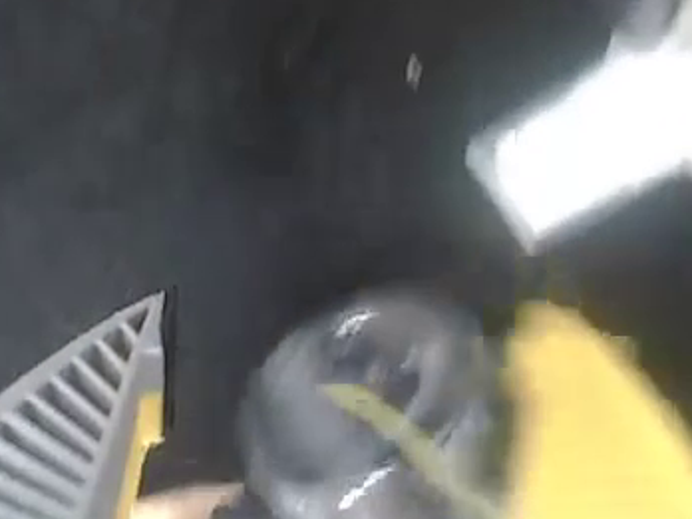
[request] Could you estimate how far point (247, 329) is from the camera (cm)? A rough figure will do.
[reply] 16cm
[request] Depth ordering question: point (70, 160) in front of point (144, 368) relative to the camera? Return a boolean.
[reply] False
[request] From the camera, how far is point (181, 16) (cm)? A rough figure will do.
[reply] 13cm
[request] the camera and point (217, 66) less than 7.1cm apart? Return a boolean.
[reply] False
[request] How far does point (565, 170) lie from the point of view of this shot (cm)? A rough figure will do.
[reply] 13cm
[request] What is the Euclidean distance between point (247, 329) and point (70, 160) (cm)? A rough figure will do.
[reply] 4cm
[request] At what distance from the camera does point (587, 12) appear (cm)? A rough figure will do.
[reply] 14cm
